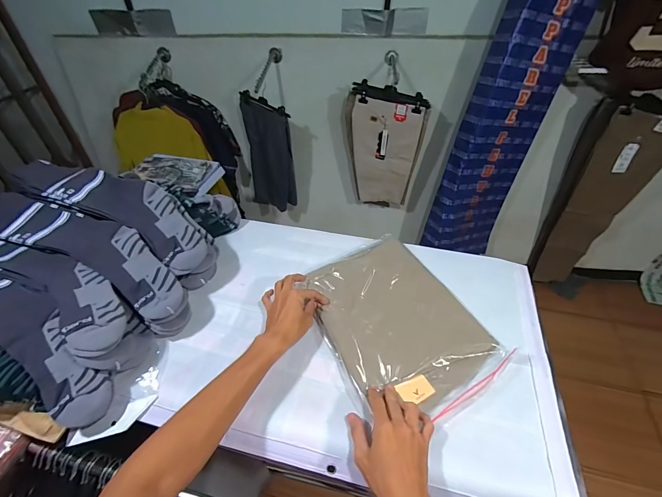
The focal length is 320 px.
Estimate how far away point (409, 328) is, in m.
0.59
